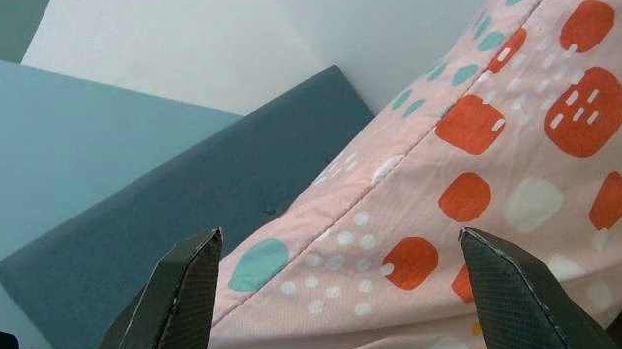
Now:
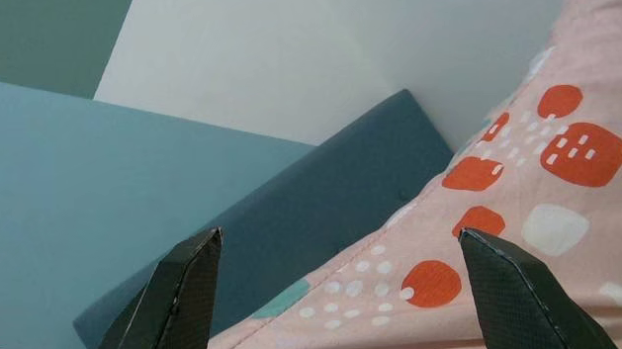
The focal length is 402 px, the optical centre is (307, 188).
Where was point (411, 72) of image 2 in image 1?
[336, 48]
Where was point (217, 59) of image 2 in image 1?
[146, 30]
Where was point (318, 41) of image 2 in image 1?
[247, 16]
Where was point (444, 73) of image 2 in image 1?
[363, 47]
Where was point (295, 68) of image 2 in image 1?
[225, 42]
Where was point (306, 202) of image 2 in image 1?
[234, 163]
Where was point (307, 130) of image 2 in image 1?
[238, 101]
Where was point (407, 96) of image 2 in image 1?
[336, 71]
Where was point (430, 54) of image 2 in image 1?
[350, 29]
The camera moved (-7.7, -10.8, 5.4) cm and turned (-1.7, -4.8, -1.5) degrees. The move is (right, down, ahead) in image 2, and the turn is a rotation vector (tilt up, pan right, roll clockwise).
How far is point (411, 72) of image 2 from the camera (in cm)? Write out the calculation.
Match in image 1: (336, 48)
Lens distortion: small
With the camera's turn undone = (336, 48) rotated by (1.7, 4.8, 1.5) degrees = (375, 34)
Disparity in y = 34 − 72 = -38 px
Pixels from centre = 34 − 188 = -154 px
Depth = (focal length × move down − pixels from centre × move ahead) ÷ disparity = (402 × (-10.8) − (-154) × 5.4) ÷ (-38) = (-4341.6 − (-831.6)) ÷ (-38) = -3510 ÷ (-38) = 92.4 cm
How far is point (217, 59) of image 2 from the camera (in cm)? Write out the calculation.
Match in image 1: (146, 30)
Lens distortion: small
With the camera's turn undone = (146, 30) rotated by (1.7, 4.8, 1.5) degrees = (186, 17)
Disparity in y = 17 − 59 = -42 px
Pixels from centre = 17 − 188 = -171 px
Depth = (focal length × move down − pixels from centre × move ahead) ÷ disparity = (402 × (-10.8) − (-171) × 5.4) ÷ (-42) = (-4341.6 − (-923.4)) ÷ (-42) = -3418.2 ÷ (-42) = 81.4 cm
